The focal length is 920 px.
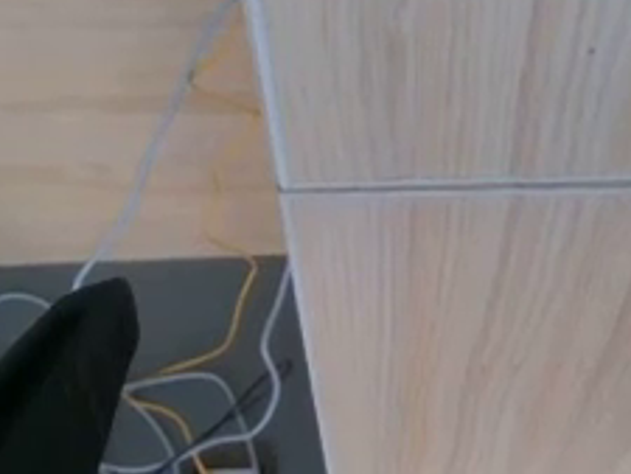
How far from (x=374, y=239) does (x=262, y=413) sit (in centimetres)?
72.6

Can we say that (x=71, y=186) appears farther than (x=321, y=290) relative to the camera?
Yes

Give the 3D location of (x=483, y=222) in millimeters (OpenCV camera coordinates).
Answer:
(74, -6, 398)

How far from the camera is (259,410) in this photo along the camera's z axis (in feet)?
3.616

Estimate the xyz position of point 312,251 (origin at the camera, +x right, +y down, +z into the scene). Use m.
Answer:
(0.001, 0.007, 0.417)

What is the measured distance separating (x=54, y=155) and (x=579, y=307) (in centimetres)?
73.2

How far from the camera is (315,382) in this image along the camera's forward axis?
0.523 meters

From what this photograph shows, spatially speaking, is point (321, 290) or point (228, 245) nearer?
point (321, 290)

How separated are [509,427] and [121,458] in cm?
62.9

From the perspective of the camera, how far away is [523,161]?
0.363 m

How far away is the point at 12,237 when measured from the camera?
1.175 metres

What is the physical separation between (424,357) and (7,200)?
747mm

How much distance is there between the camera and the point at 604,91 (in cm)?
33.0

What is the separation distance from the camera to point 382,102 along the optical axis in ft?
1.111

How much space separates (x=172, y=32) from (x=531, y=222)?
0.588 metres

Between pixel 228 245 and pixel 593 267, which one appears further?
pixel 228 245

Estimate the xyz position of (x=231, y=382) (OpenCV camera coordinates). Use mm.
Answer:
(-94, 174, 1119)

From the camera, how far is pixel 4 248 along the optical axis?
119.2 cm

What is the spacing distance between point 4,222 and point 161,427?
0.985 feet

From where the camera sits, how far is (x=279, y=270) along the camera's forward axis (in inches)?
46.96

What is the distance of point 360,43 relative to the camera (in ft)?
1.037
